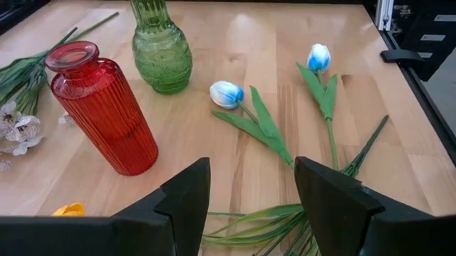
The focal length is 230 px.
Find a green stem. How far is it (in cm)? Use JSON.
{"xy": [328, 120], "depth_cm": 28.0}
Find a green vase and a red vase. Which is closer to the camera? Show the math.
Green vase: at (162, 53), depth ≈ 27.8 cm
Red vase: at (90, 89), depth ≈ 16.8 cm
Comparison: 16.8 < 27.8
Closer: red vase
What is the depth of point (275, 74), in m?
0.351
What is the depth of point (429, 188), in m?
0.229
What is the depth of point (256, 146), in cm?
26.8
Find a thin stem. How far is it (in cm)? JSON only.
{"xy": [239, 102], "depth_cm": 29.9}
